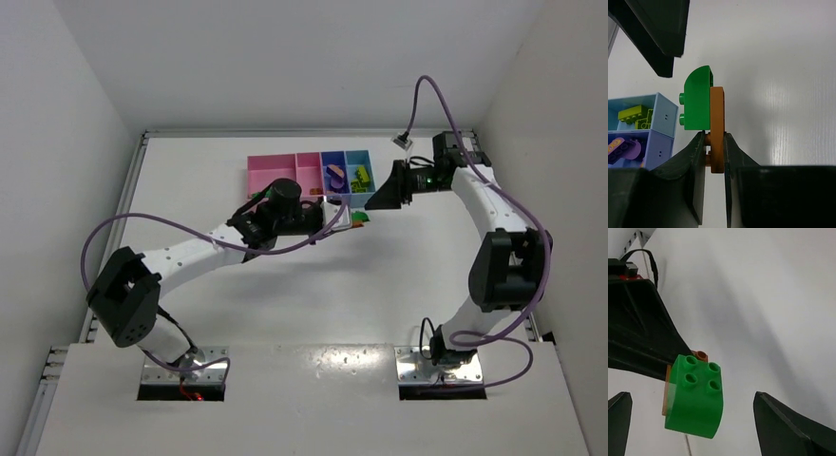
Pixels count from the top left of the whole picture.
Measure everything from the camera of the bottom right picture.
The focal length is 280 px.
Operator: How far are the gripper fingertips from the green lego at pixel (695, 395)? Answer in a sentence.
Robot: I estimate 19 mm.
